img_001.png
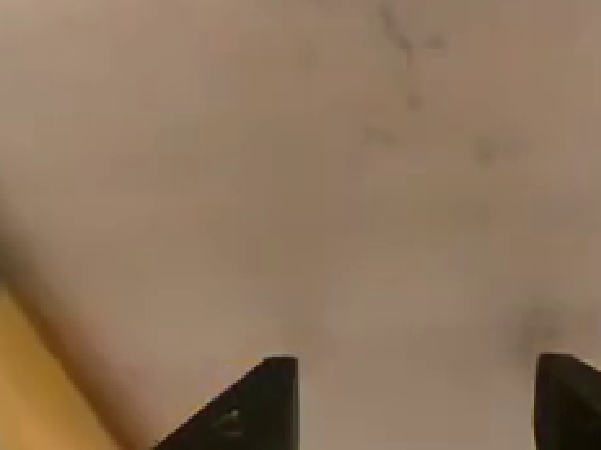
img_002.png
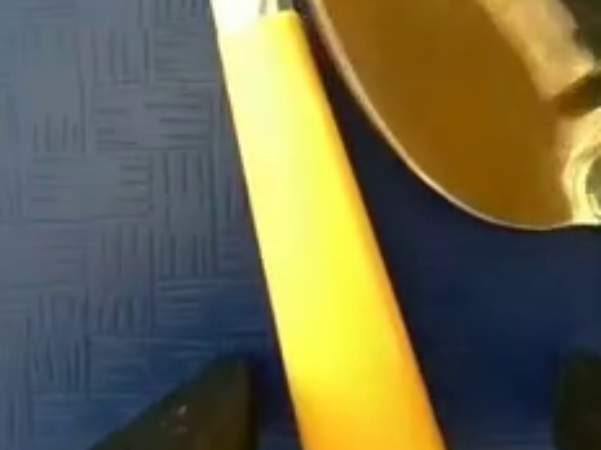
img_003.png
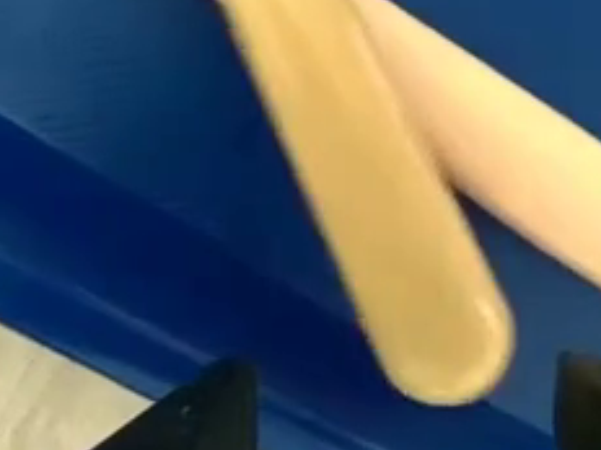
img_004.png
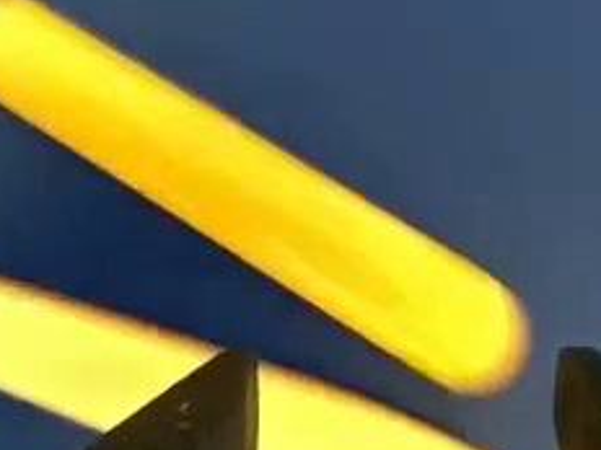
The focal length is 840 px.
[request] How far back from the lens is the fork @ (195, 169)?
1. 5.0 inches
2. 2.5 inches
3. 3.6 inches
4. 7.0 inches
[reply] 1
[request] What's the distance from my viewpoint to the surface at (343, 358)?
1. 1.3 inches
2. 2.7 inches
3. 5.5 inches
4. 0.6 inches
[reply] 3
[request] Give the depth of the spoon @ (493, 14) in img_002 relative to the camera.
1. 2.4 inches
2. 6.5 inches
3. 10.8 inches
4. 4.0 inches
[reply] 4
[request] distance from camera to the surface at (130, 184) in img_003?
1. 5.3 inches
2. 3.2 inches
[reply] 1
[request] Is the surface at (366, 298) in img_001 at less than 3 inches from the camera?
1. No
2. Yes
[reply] 1
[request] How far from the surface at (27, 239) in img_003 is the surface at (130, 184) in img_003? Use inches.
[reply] 0.8 inches
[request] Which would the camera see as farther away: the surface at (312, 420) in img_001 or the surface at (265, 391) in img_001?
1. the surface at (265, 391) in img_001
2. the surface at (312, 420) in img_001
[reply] 2
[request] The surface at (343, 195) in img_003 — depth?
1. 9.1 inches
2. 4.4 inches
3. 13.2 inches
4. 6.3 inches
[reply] 2
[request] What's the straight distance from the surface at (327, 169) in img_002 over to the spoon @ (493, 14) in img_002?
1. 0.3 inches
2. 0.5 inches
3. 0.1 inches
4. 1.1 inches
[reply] 4
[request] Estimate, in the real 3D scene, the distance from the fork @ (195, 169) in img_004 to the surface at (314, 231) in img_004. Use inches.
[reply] 0.8 inches
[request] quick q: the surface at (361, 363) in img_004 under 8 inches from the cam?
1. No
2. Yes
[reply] 2
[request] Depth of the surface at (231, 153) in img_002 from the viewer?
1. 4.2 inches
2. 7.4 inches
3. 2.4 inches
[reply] 1
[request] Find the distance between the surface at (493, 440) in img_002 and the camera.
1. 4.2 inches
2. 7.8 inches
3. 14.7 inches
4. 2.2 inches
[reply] 1
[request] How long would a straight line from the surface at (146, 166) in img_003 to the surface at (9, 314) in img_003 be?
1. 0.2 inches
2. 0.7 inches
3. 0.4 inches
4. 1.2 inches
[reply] 4
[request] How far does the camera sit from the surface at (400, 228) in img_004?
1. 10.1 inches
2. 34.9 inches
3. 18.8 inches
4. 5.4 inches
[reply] 4
